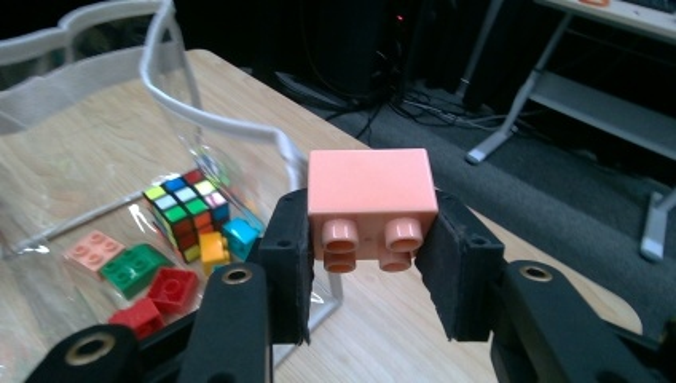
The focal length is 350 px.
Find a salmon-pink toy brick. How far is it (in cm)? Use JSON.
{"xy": [372, 197], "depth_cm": 8.6}
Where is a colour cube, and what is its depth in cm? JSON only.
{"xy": [188, 206], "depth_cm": 31.0}
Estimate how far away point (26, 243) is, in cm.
31.9
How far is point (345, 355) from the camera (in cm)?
29.4
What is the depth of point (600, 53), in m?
1.563
